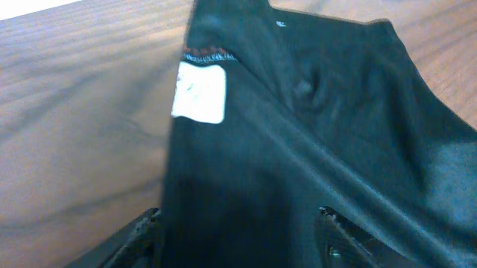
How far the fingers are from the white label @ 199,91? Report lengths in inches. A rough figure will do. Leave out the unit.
3

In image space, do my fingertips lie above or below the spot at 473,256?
above

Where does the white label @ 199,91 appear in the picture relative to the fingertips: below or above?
above

